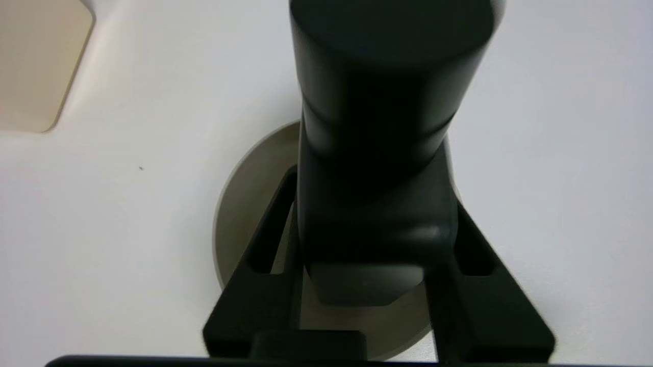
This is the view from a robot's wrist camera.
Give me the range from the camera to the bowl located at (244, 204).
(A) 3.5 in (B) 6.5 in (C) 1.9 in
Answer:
(B)
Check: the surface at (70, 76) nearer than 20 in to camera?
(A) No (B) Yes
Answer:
(B)
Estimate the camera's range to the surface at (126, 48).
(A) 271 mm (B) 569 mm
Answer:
(A)
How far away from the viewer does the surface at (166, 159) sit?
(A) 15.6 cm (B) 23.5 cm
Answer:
(B)
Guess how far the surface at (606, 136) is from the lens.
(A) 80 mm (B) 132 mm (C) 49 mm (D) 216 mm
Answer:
(D)
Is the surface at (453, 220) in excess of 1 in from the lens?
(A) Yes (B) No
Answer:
(A)
